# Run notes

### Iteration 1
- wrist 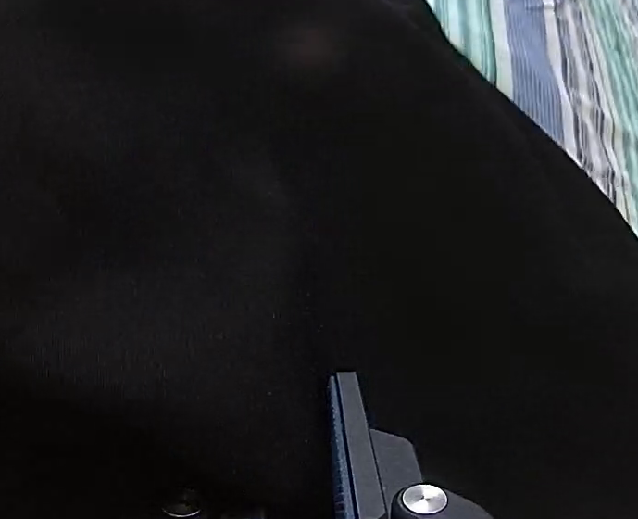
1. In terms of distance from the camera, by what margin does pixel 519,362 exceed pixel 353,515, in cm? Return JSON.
{"result_cm": 9.6}
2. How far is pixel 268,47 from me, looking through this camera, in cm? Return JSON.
{"result_cm": 16.4}
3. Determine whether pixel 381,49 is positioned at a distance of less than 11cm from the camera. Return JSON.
{"result": false}

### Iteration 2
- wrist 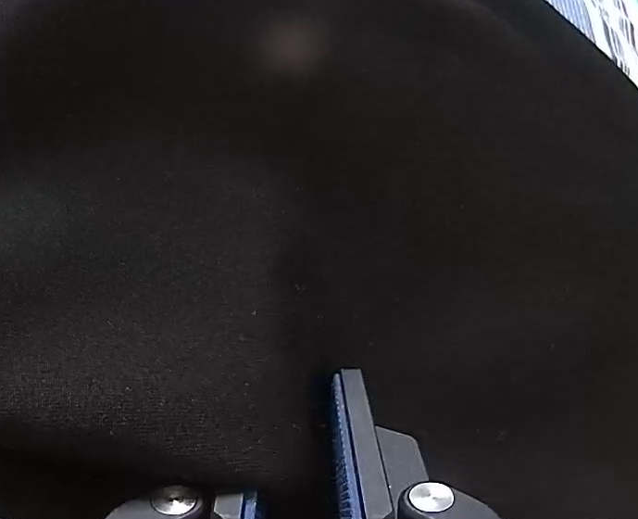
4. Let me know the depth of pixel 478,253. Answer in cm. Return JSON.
{"result_cm": 17.0}
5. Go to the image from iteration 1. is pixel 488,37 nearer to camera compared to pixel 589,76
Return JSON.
{"result": true}
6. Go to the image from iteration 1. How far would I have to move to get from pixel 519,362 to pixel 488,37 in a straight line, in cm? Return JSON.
{"result_cm": 25.6}
